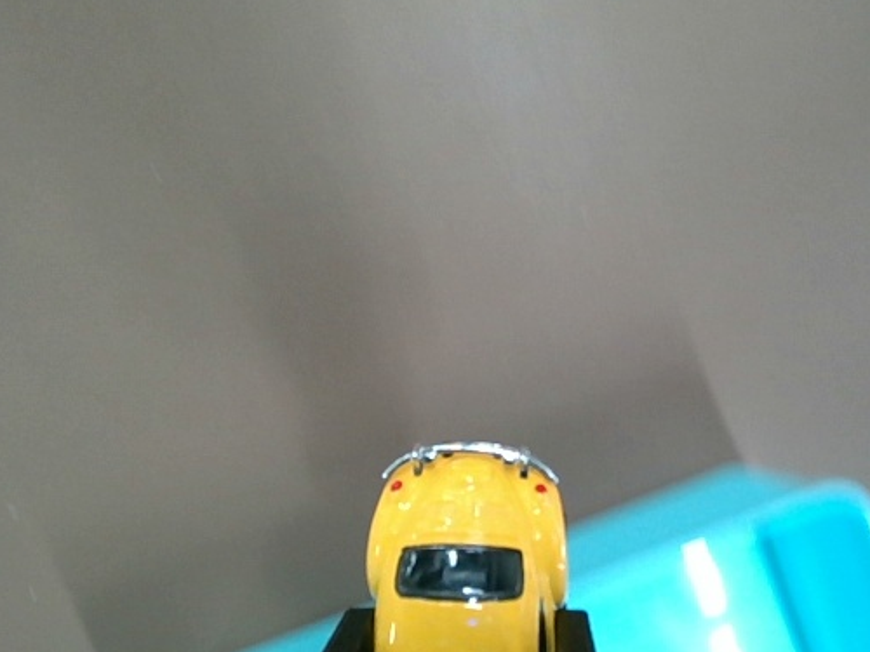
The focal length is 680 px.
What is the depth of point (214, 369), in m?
0.315
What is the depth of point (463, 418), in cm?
31.9
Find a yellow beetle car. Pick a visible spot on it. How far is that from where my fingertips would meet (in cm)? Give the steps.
Where the fingertips would meet: pixel (469, 649), depth: about 16.4 cm
Yellow beetle car: pixel (468, 541), depth: about 14.2 cm
Ahead = object depth - fingertip depth = 14.2 - 16.4 = -2.2 cm
Right of the fingertips: about 0.1 cm
Down from the fingertips: about -3.1 cm
Distance = sqrt(ahead^2 + right^2 + down^2) = sqrt((-2.2)^2 + 0.1^2 + (-3.1)^2) = 3.8 cm
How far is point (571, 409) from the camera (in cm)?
31.9
